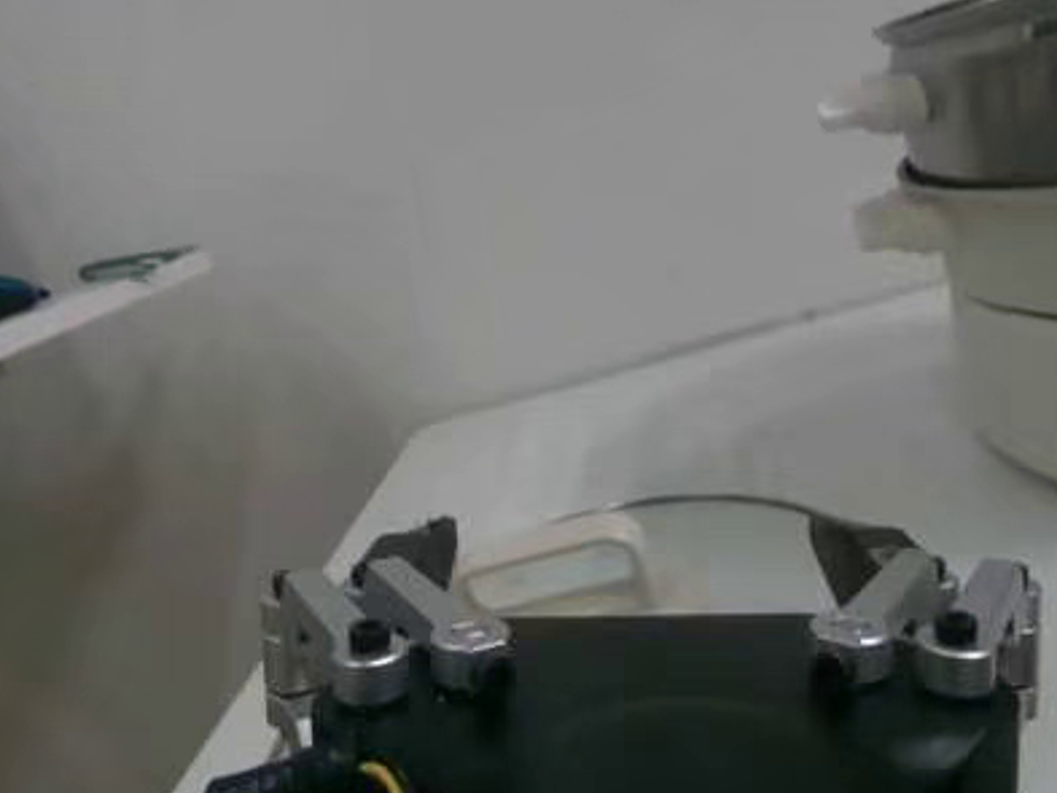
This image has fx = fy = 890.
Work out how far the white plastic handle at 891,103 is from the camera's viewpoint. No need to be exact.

roughly 40 centimeters

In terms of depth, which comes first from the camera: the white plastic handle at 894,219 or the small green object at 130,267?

the white plastic handle

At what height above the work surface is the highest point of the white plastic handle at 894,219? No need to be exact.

roughly 14 centimeters

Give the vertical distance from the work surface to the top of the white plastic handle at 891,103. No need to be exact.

roughly 19 centimeters

